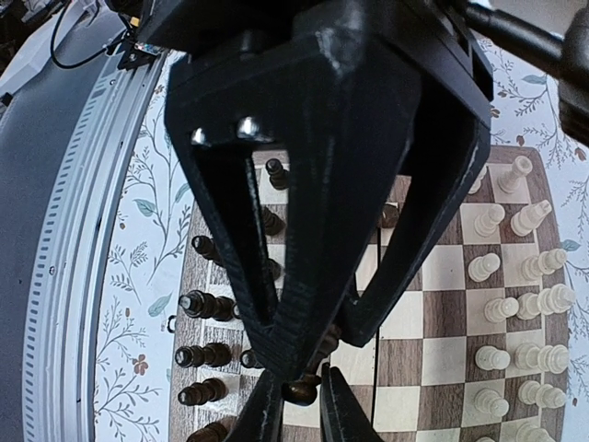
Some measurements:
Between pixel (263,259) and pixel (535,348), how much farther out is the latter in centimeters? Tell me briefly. Around 6.1 cm deeper.
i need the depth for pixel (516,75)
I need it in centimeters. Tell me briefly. Looks like 25.9 cm.
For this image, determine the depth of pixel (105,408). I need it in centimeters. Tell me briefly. Roughly 21.9 cm from the viewpoint.
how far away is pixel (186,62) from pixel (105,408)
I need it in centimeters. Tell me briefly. roughly 30.4 cm
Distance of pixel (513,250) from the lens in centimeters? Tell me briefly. Looks like 18.2 cm.
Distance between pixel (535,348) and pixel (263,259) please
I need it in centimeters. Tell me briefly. 18.2 cm
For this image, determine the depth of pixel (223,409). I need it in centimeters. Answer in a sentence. It's 18.3 cm away.
